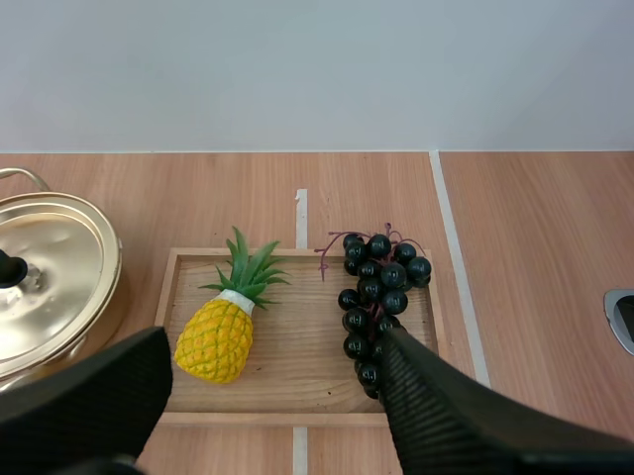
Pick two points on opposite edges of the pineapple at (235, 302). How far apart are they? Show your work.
Physical size ≈ 12.2 cm
Edges: (198, 376), (265, 245)
Size in pixels = √((265 - 198)² + (376 - 245)²) = 147 px
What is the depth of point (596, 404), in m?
0.336
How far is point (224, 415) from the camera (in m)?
0.308
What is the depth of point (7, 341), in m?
0.286
